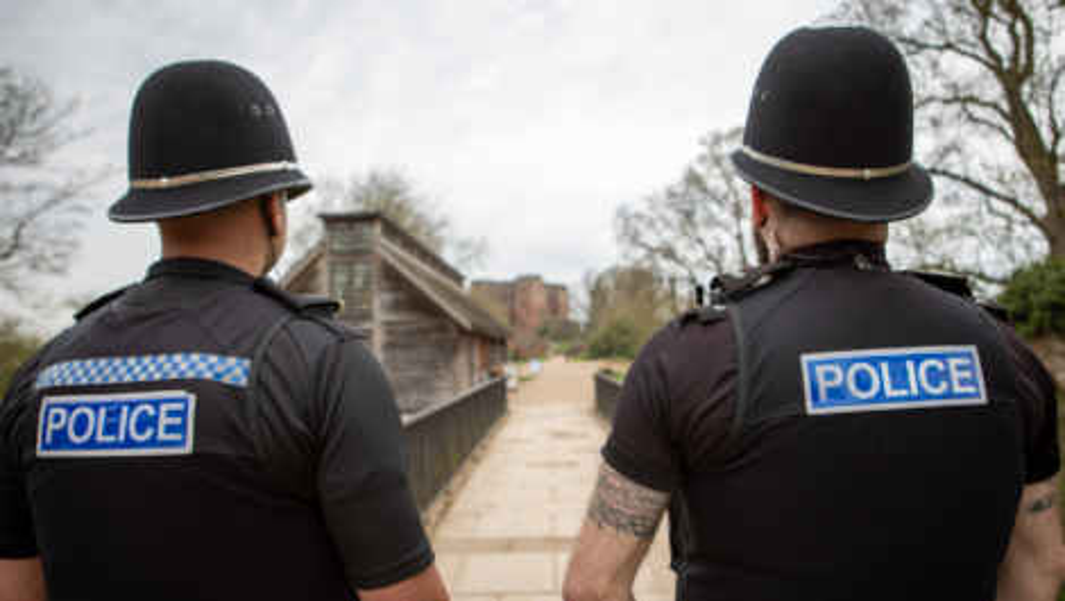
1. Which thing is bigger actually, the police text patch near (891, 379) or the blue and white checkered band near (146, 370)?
the blue and white checkered band
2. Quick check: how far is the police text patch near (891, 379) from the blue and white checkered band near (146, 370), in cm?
about 92.2cm
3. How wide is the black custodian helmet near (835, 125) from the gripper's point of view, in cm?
about 26.0cm
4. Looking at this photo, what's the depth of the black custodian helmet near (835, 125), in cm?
about 97.7cm
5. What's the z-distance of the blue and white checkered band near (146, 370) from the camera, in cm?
about 90.7cm
